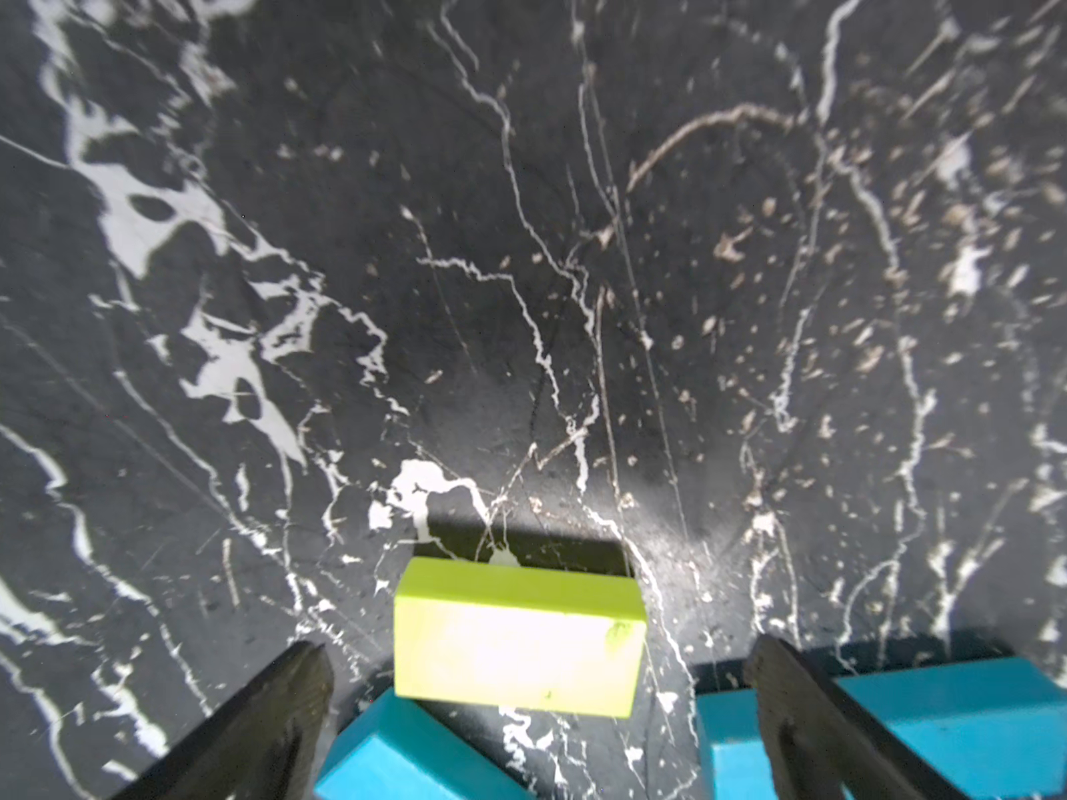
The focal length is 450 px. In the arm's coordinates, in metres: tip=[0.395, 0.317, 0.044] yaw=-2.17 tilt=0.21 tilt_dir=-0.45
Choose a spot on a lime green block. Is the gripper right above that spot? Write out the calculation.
Lime green block: pixel (523, 637)
Going straight down, the gripper lands at: (546, 620)
Gap right in the image: about -0.006 m
Gap up in the image: about -0.005 m
Image right, in the arm's axes = (cos(yaw), sin(yaw)) = (cos(-2.17), sin(-2.17)) = (-0.564, -0.826)
Image up, in the arm's axes = (-sin(yaw), cos(yaw)) = (0.826, -0.564)
Move = gap right * image right + gap up * image up = -0.006 * (-0.564, -0.826) + (-0.005) * (0.826, -0.564) = (-0.001, 0.008) m
New position = tip + move = (0.395, 0.317) + (-0.001, 0.008) = (0.394, 0.325) m
Length of the move = sqrt((-0.001)^2 + 0.008^2) = 0.008 m
Lined up (within 0.02 m)? 0.008 < 0.02, so yes
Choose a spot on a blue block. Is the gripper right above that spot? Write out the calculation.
Blue block: pixel (985, 718)
Going straight down, the gripper lands at: (546, 620)
Gap right in the image: about 0.110 m
Gap up in the image: about -0.026 m
Image right, in the arm's axes = (cos(yaw), sin(yaw)) = (cos(-2.17), sin(-2.17)) = (-0.564, -0.826)
Image up, in the arm's axes = (-sin(yaw), cos(yaw)) = (0.826, -0.564)
Move = gap right * image right + gap up * image up = 0.110 * (-0.564, -0.826) + (-0.026) * (0.826, -0.564) = (-0.084, -0.076) m
New position = tip + move = (0.395, 0.317) + (-0.084, -0.076) = (0.311, 0.241) m
Length of the move = sqrt((-0.084)^2 + (-0.076)^2) = 0.113 m
Lined up (within 0.02 m)? 0.113 >= 0.02, so no
